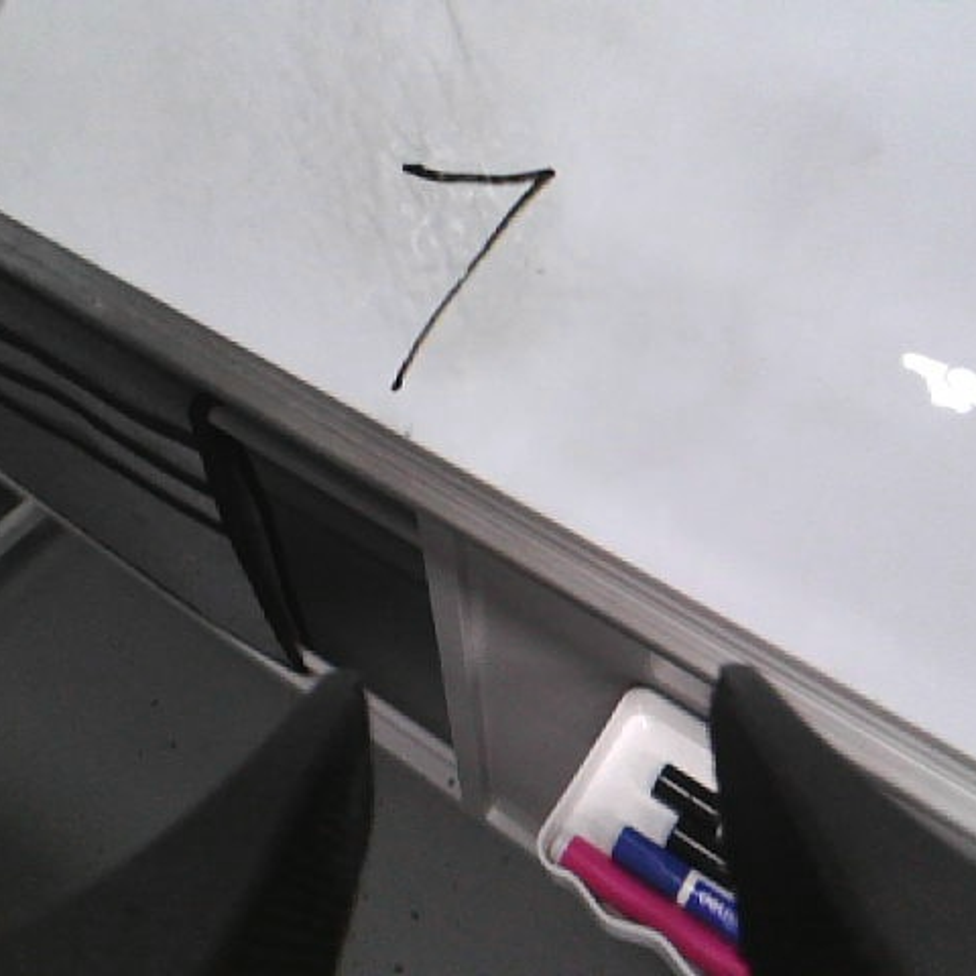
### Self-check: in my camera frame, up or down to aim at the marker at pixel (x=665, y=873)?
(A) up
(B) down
B

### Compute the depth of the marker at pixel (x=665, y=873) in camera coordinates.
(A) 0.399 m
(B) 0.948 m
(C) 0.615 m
A

